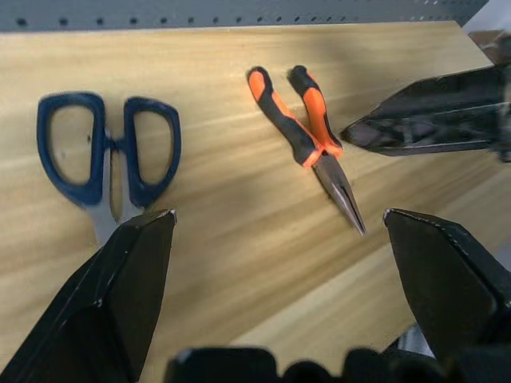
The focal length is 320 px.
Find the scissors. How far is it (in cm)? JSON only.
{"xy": [91, 195], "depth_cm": 16.9}
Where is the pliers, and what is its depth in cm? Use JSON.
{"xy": [316, 149], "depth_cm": 23.4}
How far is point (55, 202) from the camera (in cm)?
16.8
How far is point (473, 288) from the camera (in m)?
0.07
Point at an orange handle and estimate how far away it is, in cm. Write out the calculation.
Position in the image: (302, 81)
Opposite edges: (308, 115), (325, 107)
Size in the image = √((325 - 308)² + (115 - 107)²) = 19 px
Actual size ≈ 1.5 cm
Depth = focal length × actual size / size in the image = 320 × 1.5 / 19 = 25.3 cm
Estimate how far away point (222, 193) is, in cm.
20.6
